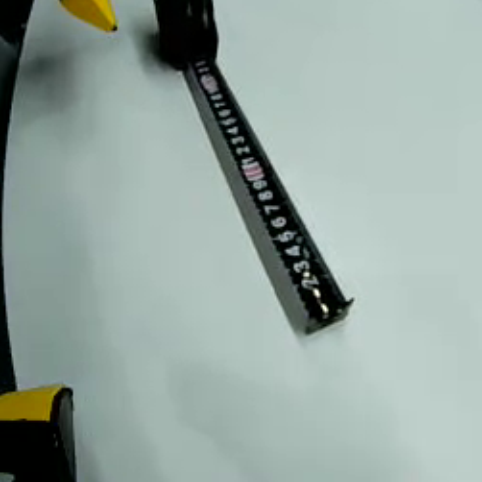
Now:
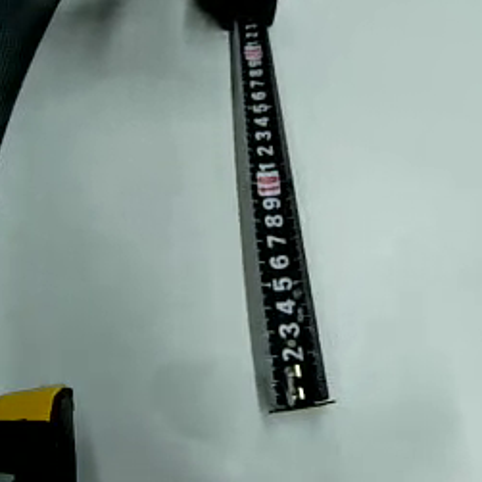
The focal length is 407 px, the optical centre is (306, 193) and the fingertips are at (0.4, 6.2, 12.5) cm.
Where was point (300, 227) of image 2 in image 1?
[288, 197]
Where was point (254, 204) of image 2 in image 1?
[248, 189]
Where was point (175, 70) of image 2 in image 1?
[144, 104]
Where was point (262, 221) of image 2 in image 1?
[258, 199]
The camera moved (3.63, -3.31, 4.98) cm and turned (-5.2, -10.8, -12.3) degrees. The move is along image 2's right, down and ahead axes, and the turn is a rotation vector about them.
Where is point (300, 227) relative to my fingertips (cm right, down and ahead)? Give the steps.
Match in image 1: (288, 197)
Lens distortion: small
With the camera's turn undone = (288, 197) rotated by (5.2, 10.8, 12.3) degrees = (368, 164)
Shift in x = 368 − 300 = 68 px
Pixels from centre = 368 − 306 = 62 px
Depth = (focal length × move right − pixels from centre × move ahead) / shift = (407 × 3.63 − 62 × 4.98) / 68 = (1477.41 − 308.76) / 68 = 1168.65 / 68 = 17.2 cm
Right of the camera = (x − centre x) × depth / focal length = (300 − 306) × 17.2 / 407 = -0.3 cm
Down from the camera = (y − centre y) × depth / focal length = (227 − 193) × 17.2 / 407 = 1.4 cm
From the fingertips = (right, down, depth) − fingertips = (-0.3, 1.4, 17.2) − (0.4, 6.2, 12.5) = (-0.7, -4.8, 4.7) cm
Is that point where the fingertips would close? no
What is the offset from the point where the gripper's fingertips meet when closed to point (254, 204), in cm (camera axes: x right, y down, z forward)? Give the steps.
Match in image 1: (248, 189)
Lens distortion: small
With the camera's turn undone = (248, 189) rotated by (5.2, 10.8, 12.3) degrees = (331, 148)
Shift in x = 331 − 254 = 77 px
Pixels from centre = 331 − 306 = 25 px
Depth = (focal length × move right − pixels from centre × move ahead) / shift = (407 × 3.63 − 25 × 4.98) / 77 = (1477.41 − 124.5) / 77 = 1352.91 / 77 = 17.6 cm
Right of the camera = (x − centre x) × depth / focal length = (254 − 306) × 17.6 / 407 = -2.2 cm
Down from the camera = (y − centre y) × depth / focal length = (204 − 193) × 17.6 / 407 = 0.5 cm
From the fingertips = (right, down, depth) − fingertips = (-2.2, 0.5, 17.6) − (0.4, 6.2, 12.5) = (-2.6, -5.7, 5.1) cm
Is that point where the fingertips would close? no
